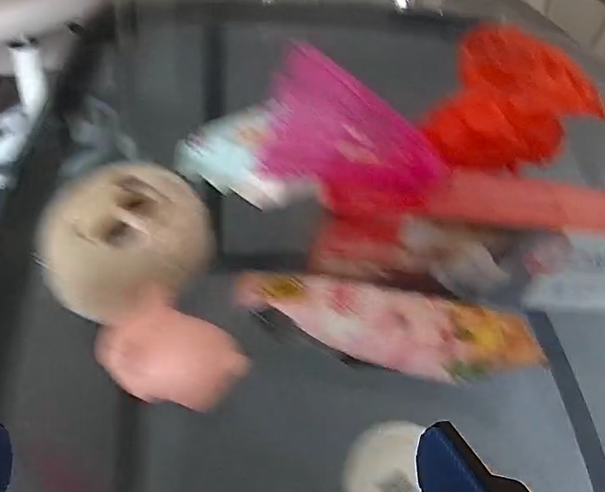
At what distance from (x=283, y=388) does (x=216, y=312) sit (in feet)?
0.15

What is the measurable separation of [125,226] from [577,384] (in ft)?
0.70

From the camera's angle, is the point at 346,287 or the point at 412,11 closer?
the point at 346,287

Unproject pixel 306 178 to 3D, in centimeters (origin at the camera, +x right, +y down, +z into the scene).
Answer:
(0.2, -2.4, 17.9)

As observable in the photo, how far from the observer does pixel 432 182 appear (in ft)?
0.63

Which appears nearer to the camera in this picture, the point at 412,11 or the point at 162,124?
the point at 162,124

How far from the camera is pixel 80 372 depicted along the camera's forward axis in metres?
0.18

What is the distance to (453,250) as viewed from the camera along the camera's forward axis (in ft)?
0.65

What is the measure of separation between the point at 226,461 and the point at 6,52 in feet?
3.55

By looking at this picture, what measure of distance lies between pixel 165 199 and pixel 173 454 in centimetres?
9.9

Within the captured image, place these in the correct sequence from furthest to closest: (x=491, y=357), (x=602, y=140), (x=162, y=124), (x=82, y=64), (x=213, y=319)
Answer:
1. (x=602, y=140)
2. (x=82, y=64)
3. (x=162, y=124)
4. (x=213, y=319)
5. (x=491, y=357)

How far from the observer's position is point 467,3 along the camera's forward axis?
2693 mm

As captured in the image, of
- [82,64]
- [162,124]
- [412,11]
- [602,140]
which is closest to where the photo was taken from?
[162,124]

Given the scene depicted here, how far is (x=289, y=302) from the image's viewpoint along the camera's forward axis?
0.19 m

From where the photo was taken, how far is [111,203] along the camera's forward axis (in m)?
0.19

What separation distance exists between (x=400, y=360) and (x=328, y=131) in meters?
0.09

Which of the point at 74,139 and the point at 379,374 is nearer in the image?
the point at 379,374

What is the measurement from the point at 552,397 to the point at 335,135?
0.15m

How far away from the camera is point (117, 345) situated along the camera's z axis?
0.528ft

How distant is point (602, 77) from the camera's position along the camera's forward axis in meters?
0.58

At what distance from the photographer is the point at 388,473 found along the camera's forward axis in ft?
0.53

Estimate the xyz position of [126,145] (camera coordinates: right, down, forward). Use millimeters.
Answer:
(-110, -65, 303)

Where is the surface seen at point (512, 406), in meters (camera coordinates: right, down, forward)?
(0.094, 0.067, 0.200)
